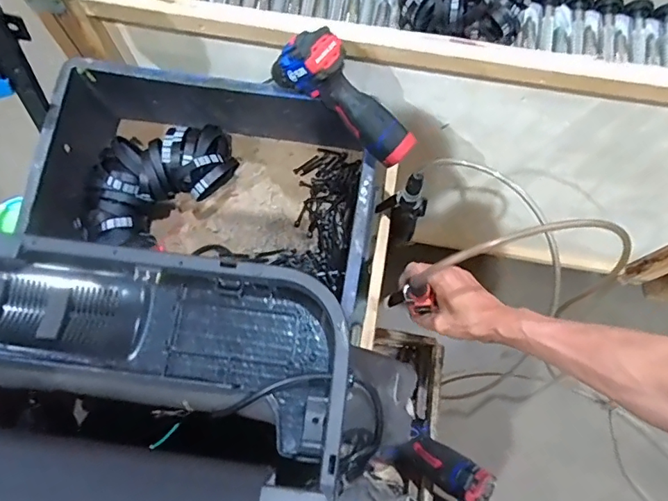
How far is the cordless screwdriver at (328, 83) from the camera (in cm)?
66.7
